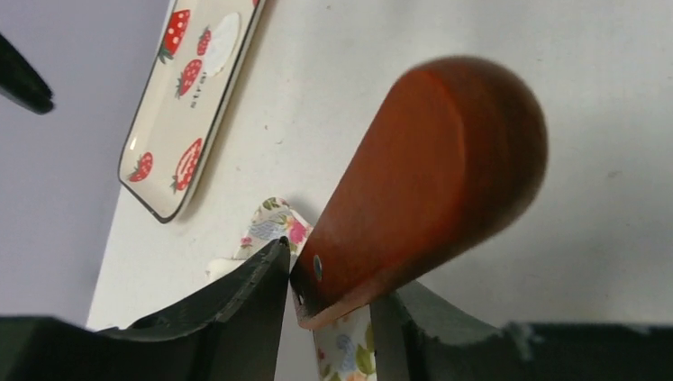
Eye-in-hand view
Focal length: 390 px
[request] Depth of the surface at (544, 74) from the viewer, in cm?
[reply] 17.3 centimeters
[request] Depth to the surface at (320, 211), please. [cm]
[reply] 25.3 centimeters
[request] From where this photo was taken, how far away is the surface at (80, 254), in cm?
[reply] 57.1 centimeters
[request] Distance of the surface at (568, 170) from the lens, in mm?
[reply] 156 millimeters
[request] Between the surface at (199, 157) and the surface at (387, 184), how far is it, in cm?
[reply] 33.3 centimeters
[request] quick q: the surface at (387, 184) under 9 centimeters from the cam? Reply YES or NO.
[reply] YES
